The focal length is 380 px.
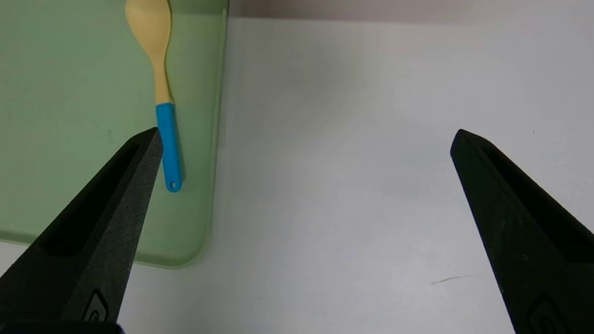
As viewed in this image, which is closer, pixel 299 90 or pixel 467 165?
pixel 467 165

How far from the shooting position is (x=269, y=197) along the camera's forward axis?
32.8cm

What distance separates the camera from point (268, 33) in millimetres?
325

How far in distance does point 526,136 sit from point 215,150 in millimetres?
251

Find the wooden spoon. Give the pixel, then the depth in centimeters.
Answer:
(159, 75), 32.7 centimeters

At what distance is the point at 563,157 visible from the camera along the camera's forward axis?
0.988 feet

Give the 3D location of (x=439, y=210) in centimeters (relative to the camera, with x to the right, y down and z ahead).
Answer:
(11.3, 3.4, 31.2)

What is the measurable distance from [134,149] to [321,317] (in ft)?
0.878

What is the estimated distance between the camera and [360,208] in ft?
1.049

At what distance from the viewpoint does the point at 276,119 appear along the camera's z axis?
1.069ft

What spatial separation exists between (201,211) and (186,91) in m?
0.108

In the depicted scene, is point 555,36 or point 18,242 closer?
point 555,36

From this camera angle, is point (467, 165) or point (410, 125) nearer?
point (467, 165)

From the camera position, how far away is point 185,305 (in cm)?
34.1

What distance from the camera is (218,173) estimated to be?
33.3 cm

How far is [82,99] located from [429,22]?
1.034 ft

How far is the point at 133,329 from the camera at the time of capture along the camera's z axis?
1.140 feet

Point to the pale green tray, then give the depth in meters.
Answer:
[11,92], 0.353 meters

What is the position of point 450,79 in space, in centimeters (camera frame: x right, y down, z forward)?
(12.1, -7.0, 30.9)
